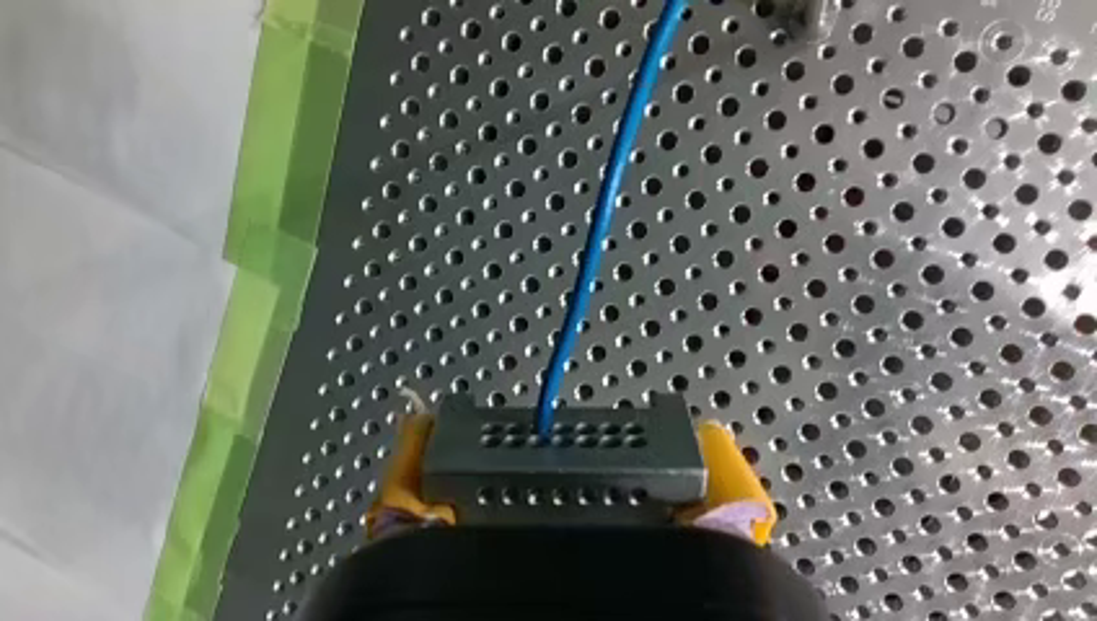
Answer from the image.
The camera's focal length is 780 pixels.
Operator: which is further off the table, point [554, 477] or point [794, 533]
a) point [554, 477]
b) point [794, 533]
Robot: a
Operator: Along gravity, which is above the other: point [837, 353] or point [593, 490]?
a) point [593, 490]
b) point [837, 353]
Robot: a
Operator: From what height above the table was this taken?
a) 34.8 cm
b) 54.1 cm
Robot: a
